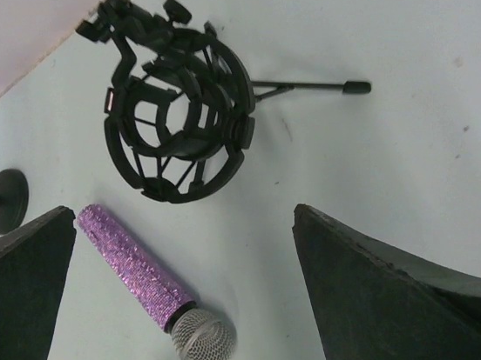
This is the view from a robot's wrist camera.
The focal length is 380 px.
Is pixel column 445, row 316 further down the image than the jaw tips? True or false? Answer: true
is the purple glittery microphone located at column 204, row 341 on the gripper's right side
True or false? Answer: true
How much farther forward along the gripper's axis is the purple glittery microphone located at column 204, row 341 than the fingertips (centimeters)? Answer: ~0.7 cm
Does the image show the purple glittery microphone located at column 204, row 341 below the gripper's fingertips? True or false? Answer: true
